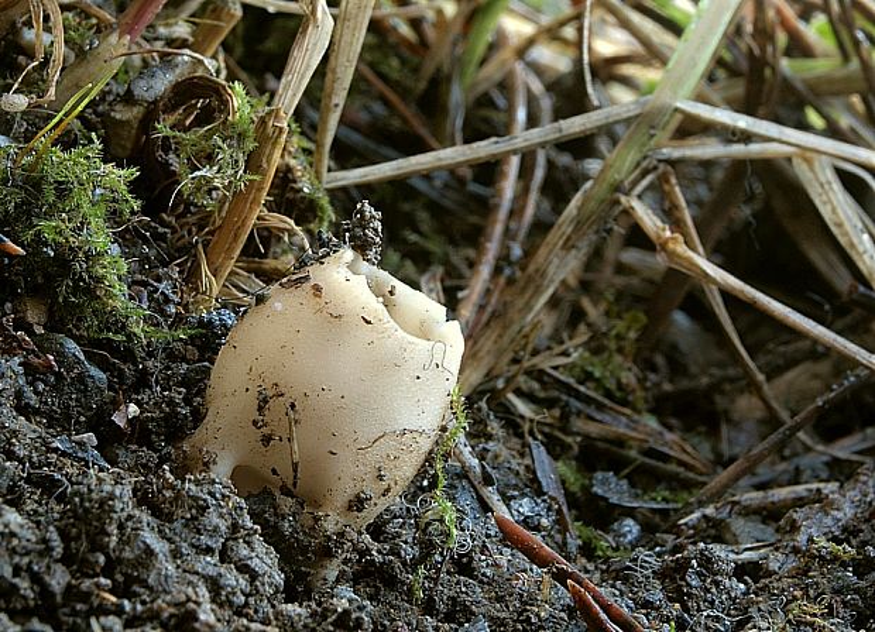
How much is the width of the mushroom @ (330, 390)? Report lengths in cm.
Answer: 1.7 cm
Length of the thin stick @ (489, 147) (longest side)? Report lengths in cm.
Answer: 2.7 cm
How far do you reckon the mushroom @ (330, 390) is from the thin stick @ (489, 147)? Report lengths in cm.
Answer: 3.9 cm
